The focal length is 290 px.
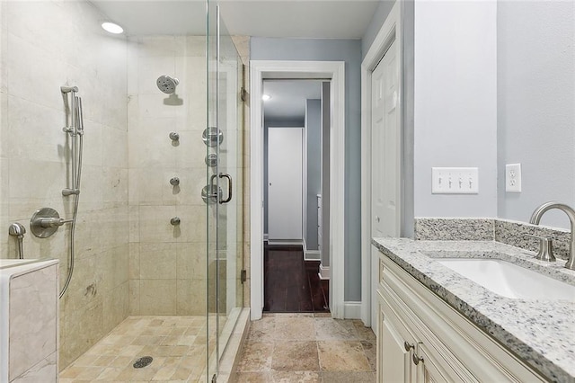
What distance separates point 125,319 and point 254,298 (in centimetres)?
100

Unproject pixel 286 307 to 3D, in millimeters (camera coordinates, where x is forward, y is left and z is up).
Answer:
(2668, 12, -1066)

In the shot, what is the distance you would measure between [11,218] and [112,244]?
586 millimetres

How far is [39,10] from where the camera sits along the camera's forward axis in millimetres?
1215

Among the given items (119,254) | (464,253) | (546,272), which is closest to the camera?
(546,272)

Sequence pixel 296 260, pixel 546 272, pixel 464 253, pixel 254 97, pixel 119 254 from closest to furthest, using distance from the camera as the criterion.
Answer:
pixel 546 272
pixel 464 253
pixel 119 254
pixel 254 97
pixel 296 260

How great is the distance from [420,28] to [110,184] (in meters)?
1.79

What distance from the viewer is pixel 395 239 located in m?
1.35

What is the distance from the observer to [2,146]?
1074 millimetres

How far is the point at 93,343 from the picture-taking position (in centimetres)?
149

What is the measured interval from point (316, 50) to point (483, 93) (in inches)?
58.7

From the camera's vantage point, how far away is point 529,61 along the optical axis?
3.72 ft

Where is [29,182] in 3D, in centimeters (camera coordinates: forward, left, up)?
(117, 104, 3)

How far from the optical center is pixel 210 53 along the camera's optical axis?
1.61 metres

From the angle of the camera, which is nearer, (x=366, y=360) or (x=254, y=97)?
(x=366, y=360)

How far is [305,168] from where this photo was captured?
188 inches

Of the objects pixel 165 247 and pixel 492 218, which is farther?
pixel 165 247

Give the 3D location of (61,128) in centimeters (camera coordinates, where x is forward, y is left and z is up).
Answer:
(132, 104, 29)

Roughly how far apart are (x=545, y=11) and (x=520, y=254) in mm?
892

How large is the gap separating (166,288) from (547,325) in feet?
5.92

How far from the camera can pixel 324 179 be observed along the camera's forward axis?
3.38 metres

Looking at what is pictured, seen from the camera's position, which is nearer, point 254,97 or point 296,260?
point 254,97

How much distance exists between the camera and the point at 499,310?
21.5 inches
